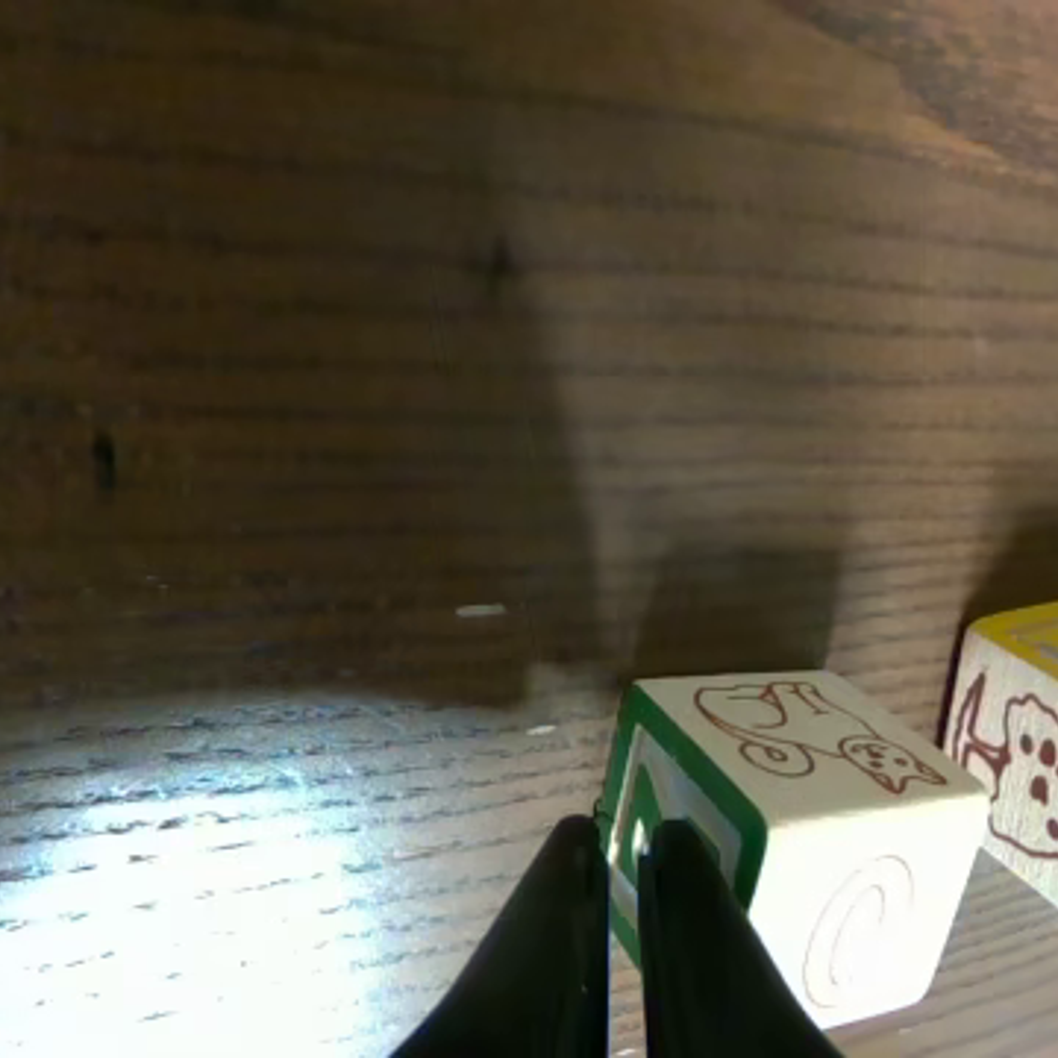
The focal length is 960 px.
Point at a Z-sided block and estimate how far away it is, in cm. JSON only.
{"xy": [836, 812], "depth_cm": 9.2}
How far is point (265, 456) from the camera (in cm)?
8.6
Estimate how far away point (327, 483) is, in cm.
9.0
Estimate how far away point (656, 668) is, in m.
0.12
